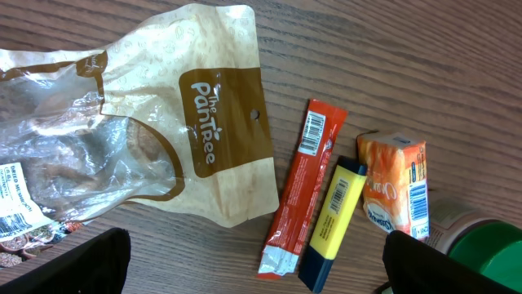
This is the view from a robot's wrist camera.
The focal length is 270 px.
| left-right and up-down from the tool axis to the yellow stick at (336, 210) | Right: 6.2 centimetres / down: 6.4 centimetres |
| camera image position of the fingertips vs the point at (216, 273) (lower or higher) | Higher |
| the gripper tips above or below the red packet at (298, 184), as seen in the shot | Below |
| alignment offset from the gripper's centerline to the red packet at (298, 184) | Right: 3.1 centimetres / down: 4.4 centimetres |
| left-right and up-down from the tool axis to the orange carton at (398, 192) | Right: 9.6 centimetres / down: 3.4 centimetres |
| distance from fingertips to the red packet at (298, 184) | 12.0 centimetres |
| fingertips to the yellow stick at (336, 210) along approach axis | 10.0 centimetres |
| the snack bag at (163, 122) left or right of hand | Left |
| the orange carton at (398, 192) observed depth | 18.2 centimetres |
